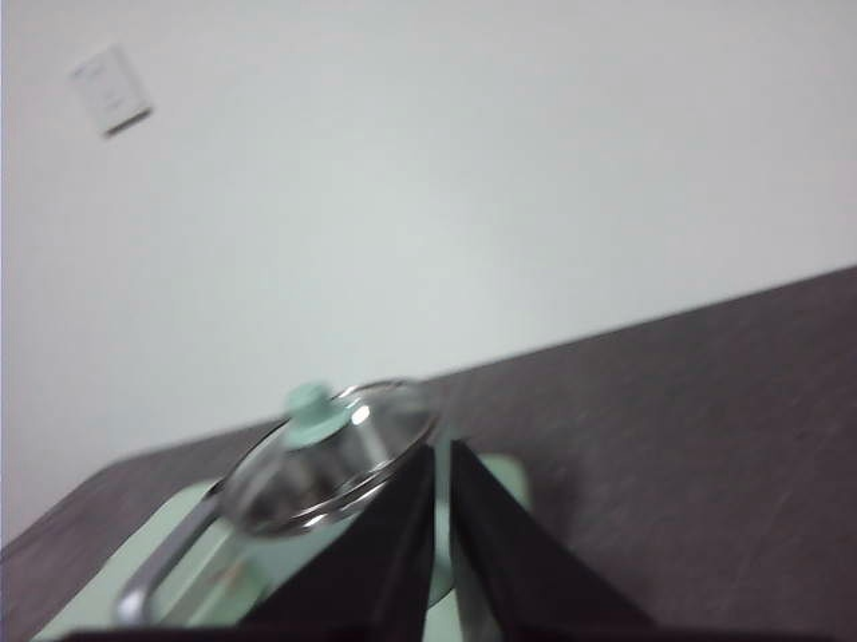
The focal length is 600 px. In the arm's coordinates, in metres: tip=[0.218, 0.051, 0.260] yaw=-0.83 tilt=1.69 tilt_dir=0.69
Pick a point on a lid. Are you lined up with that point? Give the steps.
Lid: pixel (346, 471)
Spot straight below the gripper: below the picture
Gap right in the picture ≈ -0.110 m
Gap up in the picture ≈ 0.248 m
Picture right, in the arm's axes = (cos(yaw), sin(yaw)) = (cos(-0.83), sin(-0.83)) = (0.675, -0.738)
Picture up, in the arm's axes = (-sin(yaw), cos(yaw)) = (0.738, 0.675)
Move = gap right × picture right + gap up × picture up = -0.110 × (0.675, -0.738) + 0.248 × (0.738, 0.675) = (0.109, 0.249) m
New position = tip + move = (0.218, 0.051) + (0.109, 0.249) = (0.327, 0.300) m
Distance to move = √(0.109² + 0.249²) = 0.272 m
Lined up (within 0.02 m)? 0.272 ≥ 0.02, so no
